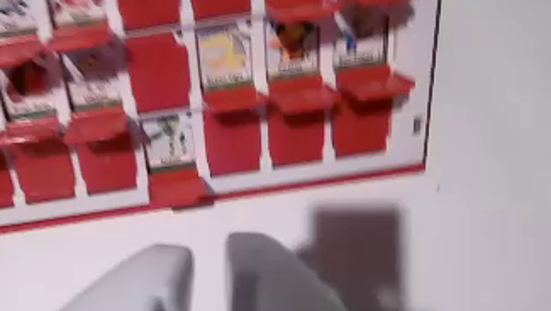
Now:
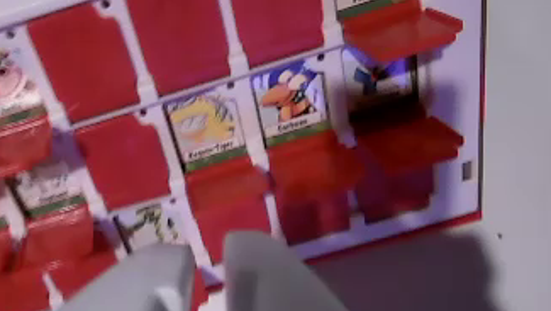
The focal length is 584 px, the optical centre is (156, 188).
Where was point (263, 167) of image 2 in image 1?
[264, 97]
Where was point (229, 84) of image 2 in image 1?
[248, 22]
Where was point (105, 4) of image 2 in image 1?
out of view
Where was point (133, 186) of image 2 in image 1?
[161, 95]
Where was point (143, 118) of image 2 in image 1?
[179, 38]
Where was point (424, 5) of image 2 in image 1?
out of view
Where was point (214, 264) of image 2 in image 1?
[212, 176]
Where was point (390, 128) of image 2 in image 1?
[363, 77]
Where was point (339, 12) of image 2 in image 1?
out of view
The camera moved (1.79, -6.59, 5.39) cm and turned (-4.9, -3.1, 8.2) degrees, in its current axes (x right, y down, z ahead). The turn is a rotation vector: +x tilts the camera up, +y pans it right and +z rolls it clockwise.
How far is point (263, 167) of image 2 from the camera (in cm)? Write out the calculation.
Same point in image 1: (264, 97)
Lens distortion: small
With the camera's turn undone = (264, 97) rotated by (4.9, 3.1, -8.2) degrees = (281, 27)
Parallax in y = 27 - 167 = -140 px
Pixels from centre = 27 - 188 = -161 px
Depth = (focal length · move down - pixels from centre · move ahead) / parallax = (584 · (-6.59) - (-161) · 5.39) / (-140) = (-3848.56 - (-867.79)) / (-140) = -2980.77 / (-140) = 21.3 cm
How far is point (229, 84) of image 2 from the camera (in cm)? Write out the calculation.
Same point in image 1: (248, 22)
Lens distortion: small
With the camera's turn undone = (248, 22) rotated by (4.9, 3.1, -8.2) degrees = (254, -49)
Parallax in y = -49 - 84 = -133 px
Pixels from centre = -49 - 188 = -237 px
Depth = (focal length · move down - pixels from centre · move ahead) / parallax = (584 · (-6.59) - (-237) · 5.39) / (-133) = (-3848.56 - (-1277.43)) / (-133) = -2571.13 / (-133) = 19.3 cm
